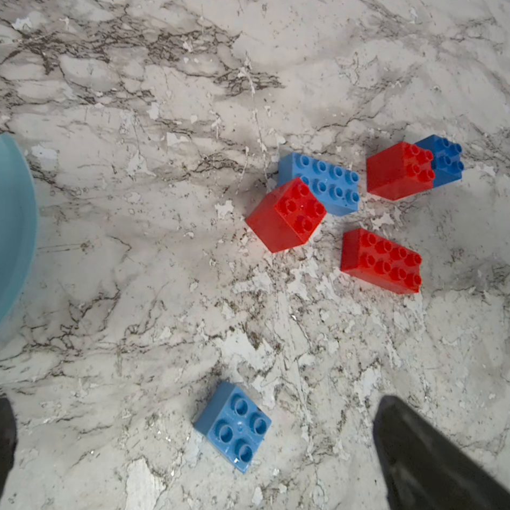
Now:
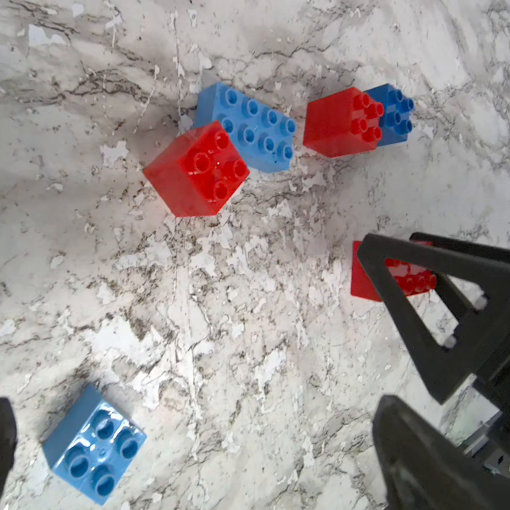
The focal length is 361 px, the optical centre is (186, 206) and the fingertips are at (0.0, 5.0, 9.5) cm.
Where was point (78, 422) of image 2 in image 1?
[220, 403]
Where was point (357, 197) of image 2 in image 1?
[426, 232]
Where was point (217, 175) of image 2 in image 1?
[303, 215]
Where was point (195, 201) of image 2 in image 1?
[288, 235]
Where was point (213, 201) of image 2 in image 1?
[303, 233]
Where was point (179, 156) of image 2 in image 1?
[270, 207]
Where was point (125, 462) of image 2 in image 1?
[258, 440]
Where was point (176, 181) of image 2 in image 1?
[269, 226]
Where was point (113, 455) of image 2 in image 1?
[249, 432]
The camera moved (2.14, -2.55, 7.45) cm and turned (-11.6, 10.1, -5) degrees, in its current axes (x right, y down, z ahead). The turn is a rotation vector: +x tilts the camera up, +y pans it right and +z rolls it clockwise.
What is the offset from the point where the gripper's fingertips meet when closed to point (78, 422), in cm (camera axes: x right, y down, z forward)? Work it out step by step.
Same point in image 1: (220, 403)
Lens distortion: small
With the camera's turn undone = (220, 403) rotated by (11.6, -10.1, 5) degrees = (143, 316)
Disparity in y = 316 - 422 = -106 px
Pixels from centre = 316 - 206 = 110 px
Depth = (focal length * move down - pixels from centre * move ahead) / disparity = (361 * (-2.55) - 110 * 7.45) / (-106) = (-920.55 - 819.5) / (-106) = -1740.05 / (-106) = 16.4 cm
Right of the camera ~ -4.9 cm
Down from the camera ~ 9.2 cm
From the fingertips = (right, down, depth) - fingertips = (-4.9, 9.2, 16.4) - (0.0, 5.0, 9.5) = (-4.9, 4.2, 6.9) cm
Would closing now pinch that exact spot? no
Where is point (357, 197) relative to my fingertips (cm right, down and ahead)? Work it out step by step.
Same point in image 1: (426, 232)
Lens distortion: small, but non-square pixels can throw off triangulation
Depth ~ 30.4 cm
Right of the camera = (x - centre x) * depth / focal length = (357 - 186) * 30.4 / 361 = 14.4 cm
Down from the camera = (y - centre y) * depth / focal length = (197 - 206) * 30.4 / 361 = -0.8 cm
From the fingertips = (right, down, depth) - fingertips = (14.4, -0.8, 30.4) - (0.0, 5.0, 9.5) = (14.4, -5.8, 20.9) cm
Would closing now pinch that exact spot? no
